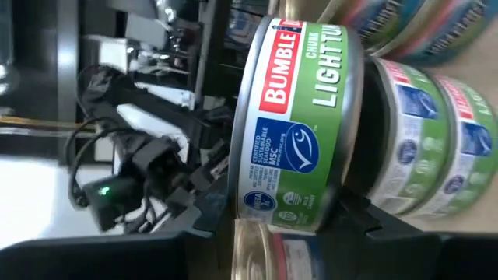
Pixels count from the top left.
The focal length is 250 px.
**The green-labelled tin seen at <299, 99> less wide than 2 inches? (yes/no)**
yes

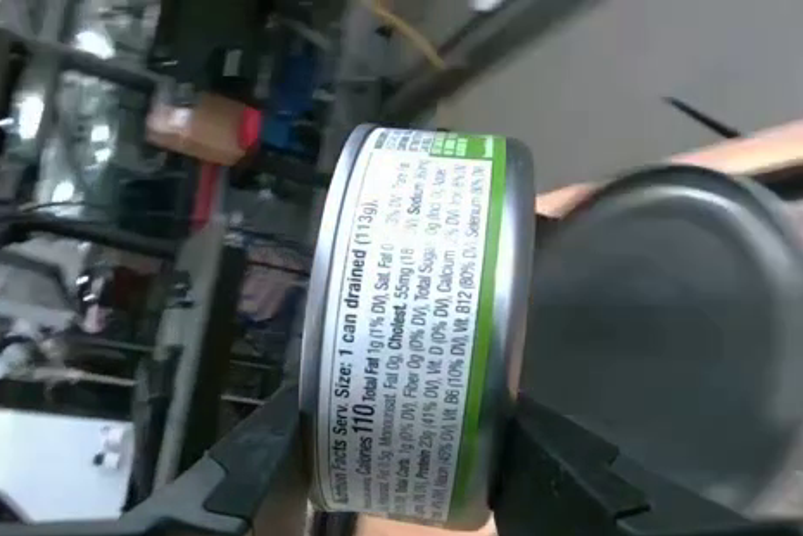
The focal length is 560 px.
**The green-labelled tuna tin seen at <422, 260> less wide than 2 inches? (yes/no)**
yes

